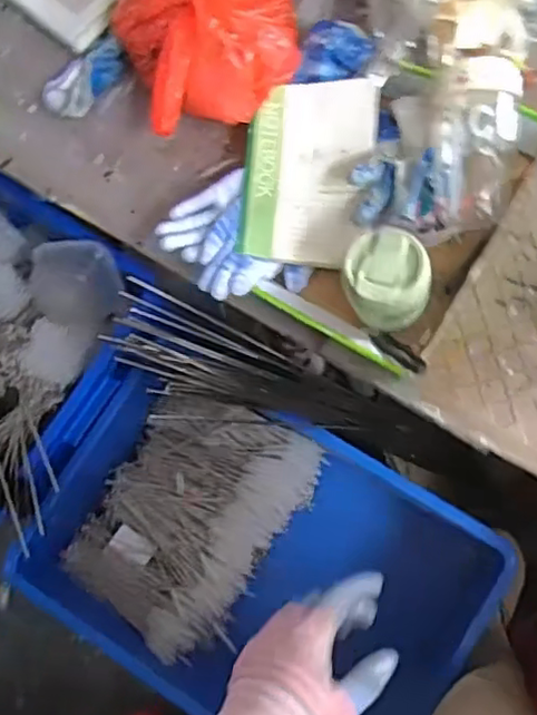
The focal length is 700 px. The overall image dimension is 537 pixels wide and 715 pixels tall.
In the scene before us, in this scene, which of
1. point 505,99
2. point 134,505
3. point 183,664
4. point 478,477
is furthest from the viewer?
point 478,477

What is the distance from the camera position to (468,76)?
25.53 inches

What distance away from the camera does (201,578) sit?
1020mm

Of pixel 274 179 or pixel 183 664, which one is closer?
pixel 274 179

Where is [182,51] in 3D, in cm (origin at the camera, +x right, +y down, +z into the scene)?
(-8.6, -30.7, 73.3)

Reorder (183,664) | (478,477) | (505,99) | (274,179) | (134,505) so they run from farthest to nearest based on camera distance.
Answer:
(478,477) > (134,505) > (183,664) > (274,179) > (505,99)

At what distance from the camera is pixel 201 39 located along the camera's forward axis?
2.343 feet

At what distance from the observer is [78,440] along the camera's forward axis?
0.991 m

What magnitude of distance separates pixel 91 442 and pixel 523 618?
0.819 metres

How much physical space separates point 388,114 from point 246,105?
0.500ft

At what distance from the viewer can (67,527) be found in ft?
3.453

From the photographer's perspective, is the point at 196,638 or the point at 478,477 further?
the point at 478,477

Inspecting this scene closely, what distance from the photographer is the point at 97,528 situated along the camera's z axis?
3.525 feet

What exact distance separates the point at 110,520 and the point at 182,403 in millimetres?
209

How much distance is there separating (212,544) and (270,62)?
65.0cm

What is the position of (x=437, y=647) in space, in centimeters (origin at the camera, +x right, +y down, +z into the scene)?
(27.4, 47.2, 110.2)

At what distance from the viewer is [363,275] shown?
637mm

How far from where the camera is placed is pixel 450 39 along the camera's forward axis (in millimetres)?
738

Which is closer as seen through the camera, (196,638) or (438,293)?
(438,293)

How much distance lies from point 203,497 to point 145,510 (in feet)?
0.306

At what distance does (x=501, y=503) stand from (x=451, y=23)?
2.715ft

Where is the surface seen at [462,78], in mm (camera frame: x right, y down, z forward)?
(180, -257, 650)

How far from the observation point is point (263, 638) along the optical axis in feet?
1.571
